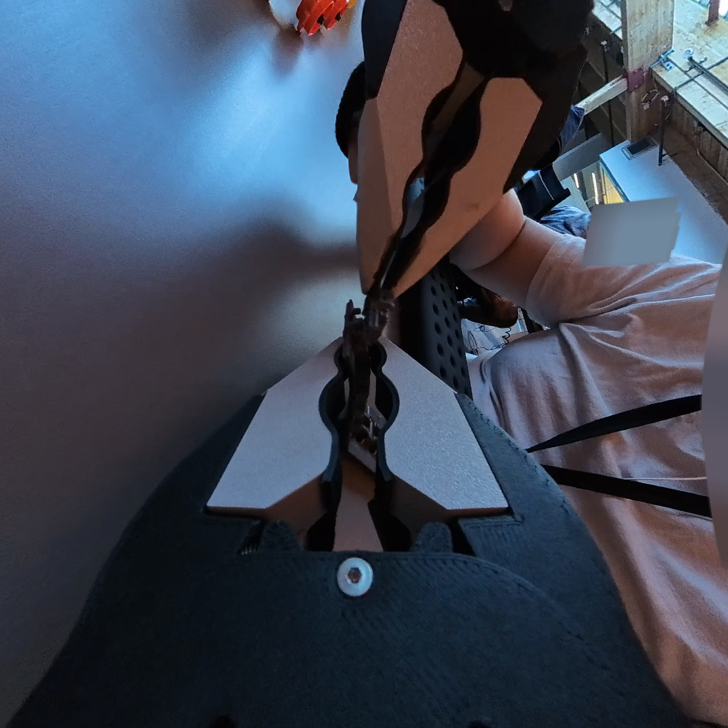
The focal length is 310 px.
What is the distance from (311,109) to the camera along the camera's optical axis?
0.245m

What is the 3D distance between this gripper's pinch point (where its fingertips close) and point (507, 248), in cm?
32.1

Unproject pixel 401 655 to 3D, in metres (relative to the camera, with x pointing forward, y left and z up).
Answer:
(0.042, -0.005, -0.040)

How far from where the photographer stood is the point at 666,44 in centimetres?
434.9

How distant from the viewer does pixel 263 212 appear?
6.45 inches

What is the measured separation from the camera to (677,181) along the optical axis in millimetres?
4625

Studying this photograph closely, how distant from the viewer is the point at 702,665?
0.201m

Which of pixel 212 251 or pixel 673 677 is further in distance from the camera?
pixel 673 677

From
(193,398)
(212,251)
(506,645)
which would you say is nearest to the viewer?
(506,645)

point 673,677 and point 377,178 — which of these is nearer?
point 377,178

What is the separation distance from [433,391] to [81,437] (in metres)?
0.099

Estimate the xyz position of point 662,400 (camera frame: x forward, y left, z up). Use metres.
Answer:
(0.279, -0.272, -0.033)

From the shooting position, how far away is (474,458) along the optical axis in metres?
0.075

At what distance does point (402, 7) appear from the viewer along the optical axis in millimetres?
103

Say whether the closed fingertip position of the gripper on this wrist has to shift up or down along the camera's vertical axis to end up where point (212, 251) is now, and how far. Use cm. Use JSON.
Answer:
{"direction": "up", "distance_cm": 3.4}

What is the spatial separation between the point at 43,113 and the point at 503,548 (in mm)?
174

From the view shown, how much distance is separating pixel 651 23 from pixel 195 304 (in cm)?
731.7

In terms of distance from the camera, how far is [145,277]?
106 mm

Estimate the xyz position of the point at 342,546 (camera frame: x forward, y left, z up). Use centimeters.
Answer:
(14.0, 1.0, -8.4)

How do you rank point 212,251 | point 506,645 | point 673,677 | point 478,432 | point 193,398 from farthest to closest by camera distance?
point 673,677 → point 212,251 → point 193,398 → point 478,432 → point 506,645

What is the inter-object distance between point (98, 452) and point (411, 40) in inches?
6.41

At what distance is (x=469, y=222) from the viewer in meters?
0.120

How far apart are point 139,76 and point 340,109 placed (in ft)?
0.277

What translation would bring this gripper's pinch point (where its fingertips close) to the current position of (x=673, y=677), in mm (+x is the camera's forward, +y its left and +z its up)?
(57, -213, -229)

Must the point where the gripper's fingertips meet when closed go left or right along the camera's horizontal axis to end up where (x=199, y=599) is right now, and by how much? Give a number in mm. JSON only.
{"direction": "left", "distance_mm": 25}

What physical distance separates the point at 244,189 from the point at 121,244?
0.077 meters
